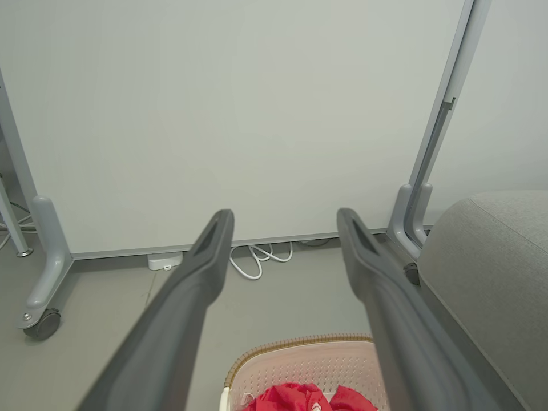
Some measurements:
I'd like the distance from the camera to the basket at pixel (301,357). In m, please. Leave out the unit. 0.480
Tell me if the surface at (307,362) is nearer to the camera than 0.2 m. no
